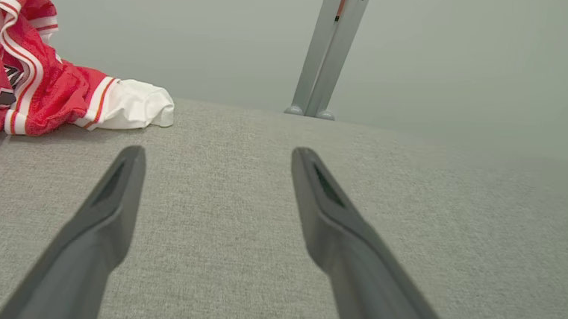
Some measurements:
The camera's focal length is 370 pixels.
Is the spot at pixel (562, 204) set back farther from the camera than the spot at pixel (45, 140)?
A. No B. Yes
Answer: B
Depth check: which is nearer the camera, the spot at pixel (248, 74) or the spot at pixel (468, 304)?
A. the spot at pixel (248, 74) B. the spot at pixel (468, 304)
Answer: B
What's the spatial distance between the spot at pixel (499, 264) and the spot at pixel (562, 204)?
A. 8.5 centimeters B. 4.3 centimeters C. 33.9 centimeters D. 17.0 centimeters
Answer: D
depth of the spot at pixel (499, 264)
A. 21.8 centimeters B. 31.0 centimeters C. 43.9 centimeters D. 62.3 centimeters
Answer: B
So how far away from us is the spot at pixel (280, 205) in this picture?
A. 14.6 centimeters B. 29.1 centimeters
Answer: B
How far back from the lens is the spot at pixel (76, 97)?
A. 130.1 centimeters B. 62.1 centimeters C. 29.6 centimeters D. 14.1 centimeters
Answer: C
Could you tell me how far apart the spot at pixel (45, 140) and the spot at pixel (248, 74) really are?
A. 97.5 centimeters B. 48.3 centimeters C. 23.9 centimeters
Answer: B
